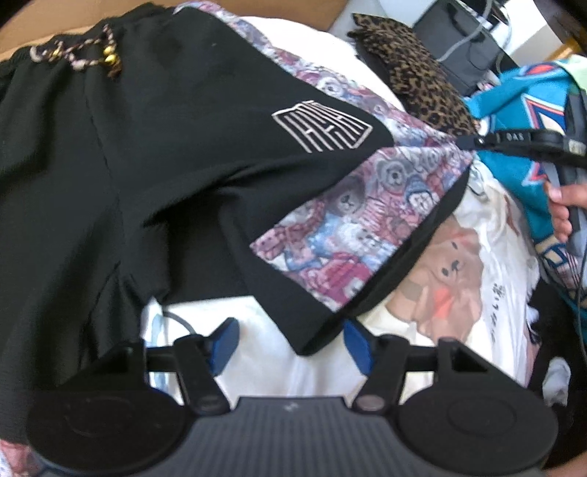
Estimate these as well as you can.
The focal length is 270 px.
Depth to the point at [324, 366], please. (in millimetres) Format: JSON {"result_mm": 185}
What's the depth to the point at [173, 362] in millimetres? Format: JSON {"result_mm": 83}
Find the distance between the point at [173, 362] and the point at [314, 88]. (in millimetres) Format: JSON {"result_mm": 320}
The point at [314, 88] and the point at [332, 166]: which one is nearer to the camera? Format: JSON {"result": "point at [332, 166]"}
